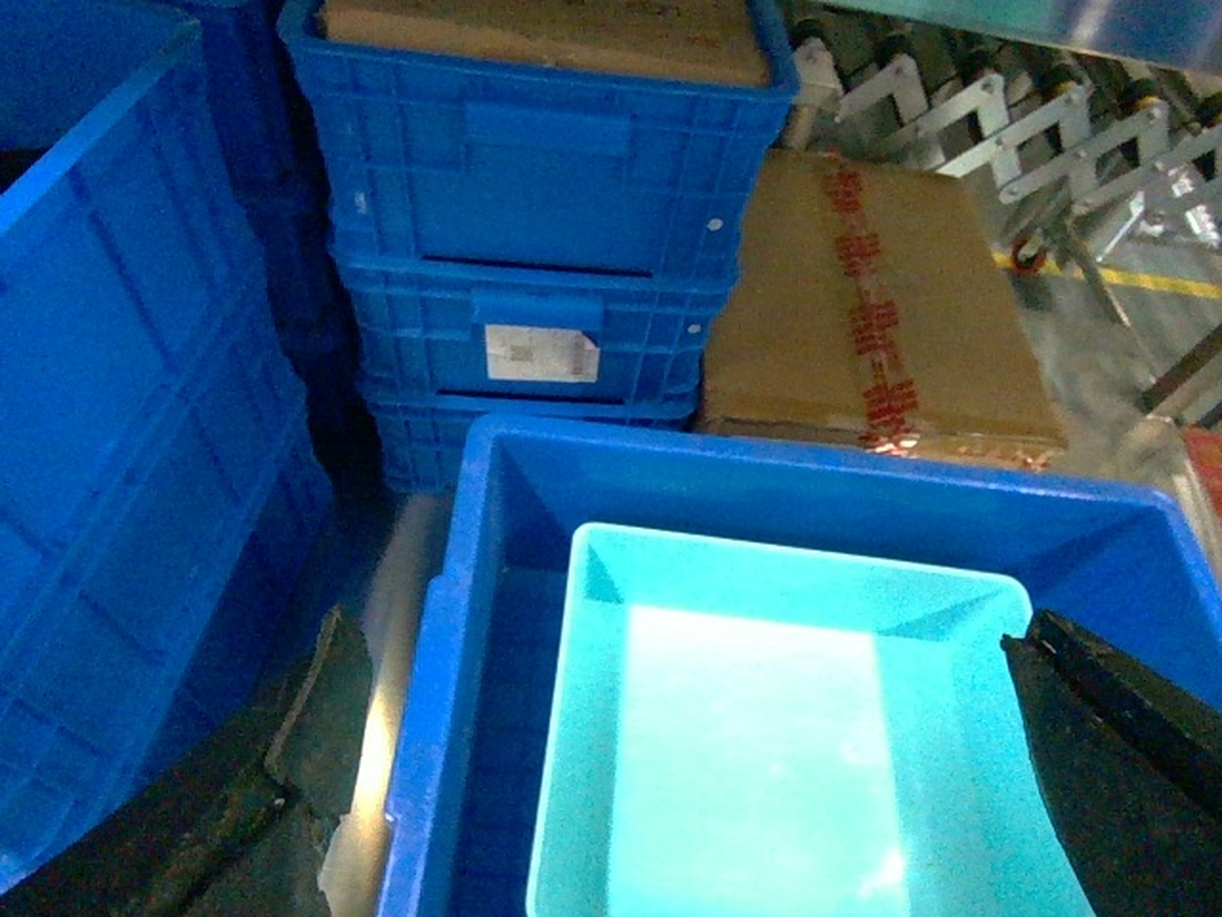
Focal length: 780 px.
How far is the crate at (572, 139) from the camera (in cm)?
51.3
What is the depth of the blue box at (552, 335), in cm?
64.6
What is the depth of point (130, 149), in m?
0.402
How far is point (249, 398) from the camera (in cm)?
59.1
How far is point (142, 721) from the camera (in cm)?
51.4
